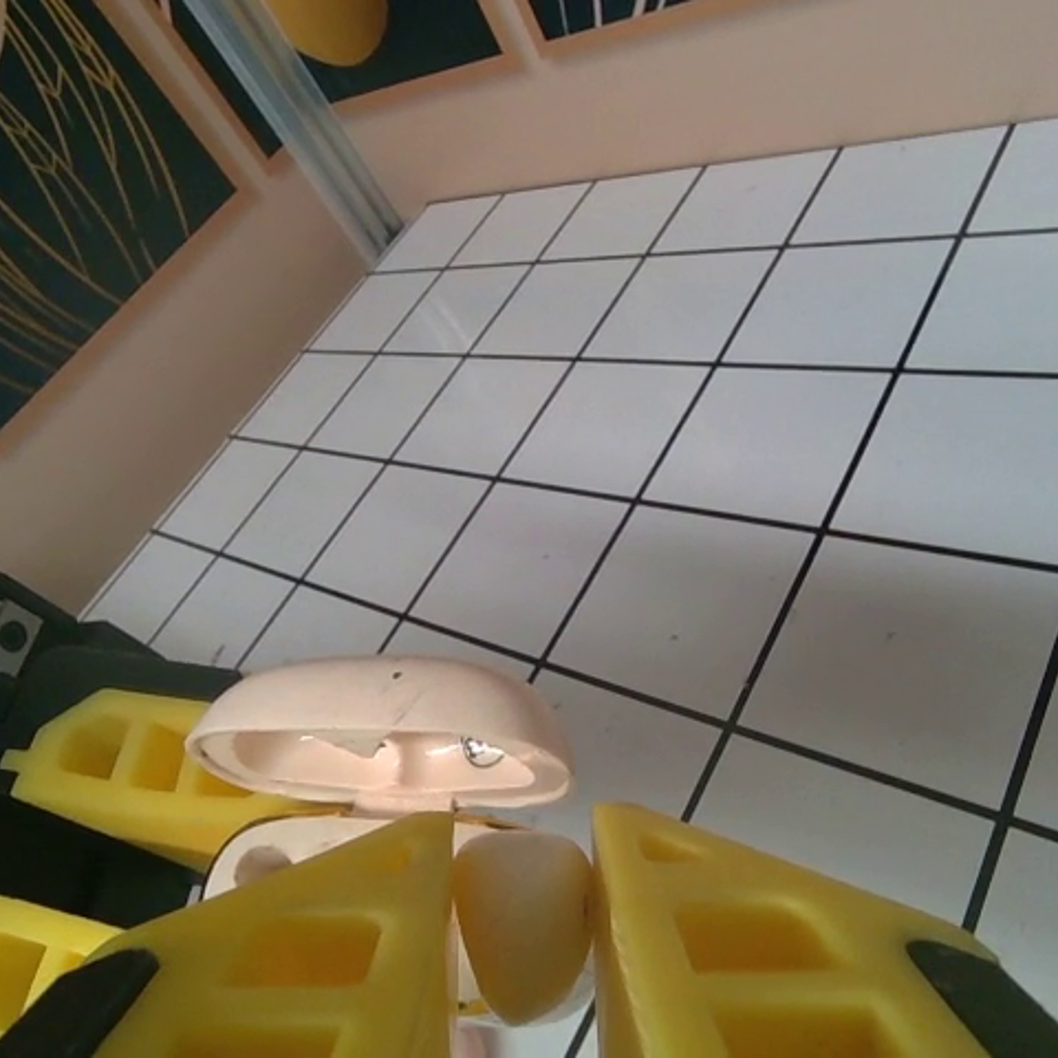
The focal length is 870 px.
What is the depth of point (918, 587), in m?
0.345
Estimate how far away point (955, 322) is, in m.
0.422
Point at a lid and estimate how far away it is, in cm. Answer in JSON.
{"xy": [375, 732], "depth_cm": 10.4}
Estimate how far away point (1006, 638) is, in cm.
31.6
